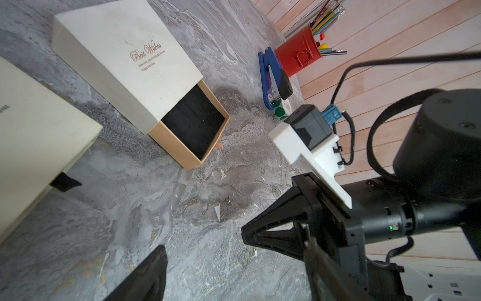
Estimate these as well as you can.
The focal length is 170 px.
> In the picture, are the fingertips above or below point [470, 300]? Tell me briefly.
In the picture, the fingertips are above point [470, 300].
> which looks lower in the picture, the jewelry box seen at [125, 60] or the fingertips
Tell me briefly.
The fingertips are lower in the picture.
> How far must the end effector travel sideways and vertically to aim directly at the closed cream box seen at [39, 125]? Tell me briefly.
Shift 11.3 cm to the left and 5.8 cm up.
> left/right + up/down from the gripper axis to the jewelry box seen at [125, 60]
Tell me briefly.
It's 9.4 cm to the left and 9.0 cm up.
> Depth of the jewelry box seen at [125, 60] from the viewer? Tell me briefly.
I'd estimate 14.3 cm.
